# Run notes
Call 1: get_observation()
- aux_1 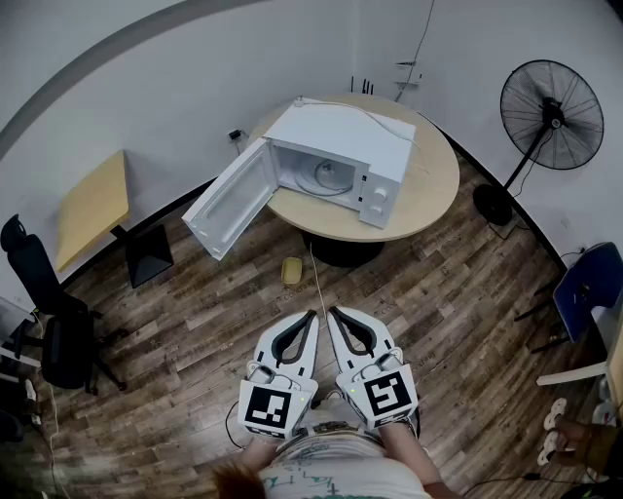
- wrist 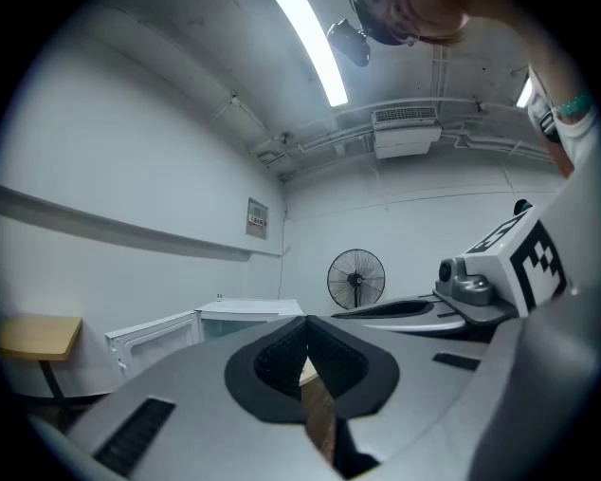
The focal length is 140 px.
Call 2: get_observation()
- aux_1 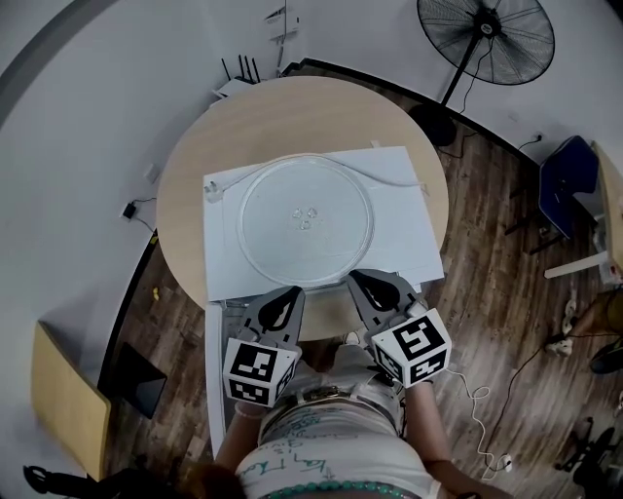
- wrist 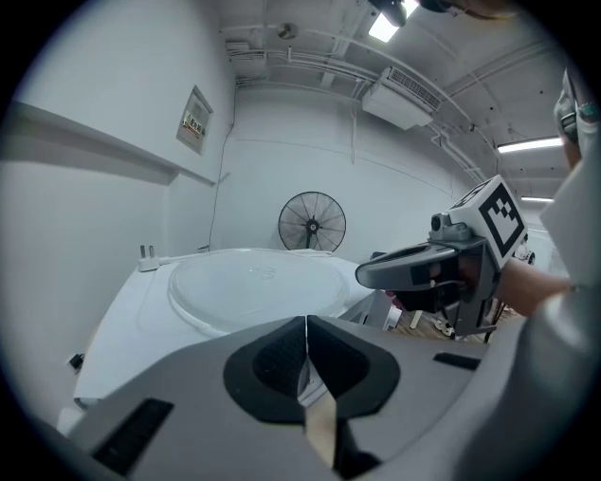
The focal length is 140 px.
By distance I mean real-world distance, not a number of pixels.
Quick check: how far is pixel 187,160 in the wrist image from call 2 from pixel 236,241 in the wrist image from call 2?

It's about 1.11 m.

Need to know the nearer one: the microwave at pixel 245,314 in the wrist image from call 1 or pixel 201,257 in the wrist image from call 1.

That's the microwave at pixel 245,314 in the wrist image from call 1.

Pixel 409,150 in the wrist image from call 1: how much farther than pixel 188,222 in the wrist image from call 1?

Looks like 0.49 m.

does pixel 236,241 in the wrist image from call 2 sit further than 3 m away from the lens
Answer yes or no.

No

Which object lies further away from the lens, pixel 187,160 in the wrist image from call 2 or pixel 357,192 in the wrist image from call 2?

Pixel 357,192 in the wrist image from call 2 is the more distant one.

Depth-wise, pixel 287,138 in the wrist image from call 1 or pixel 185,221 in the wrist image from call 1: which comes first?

That's pixel 185,221 in the wrist image from call 1.

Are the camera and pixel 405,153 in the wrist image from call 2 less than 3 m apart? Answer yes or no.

Yes

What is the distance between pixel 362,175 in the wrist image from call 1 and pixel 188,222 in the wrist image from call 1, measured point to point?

Approximately 2.52 m.

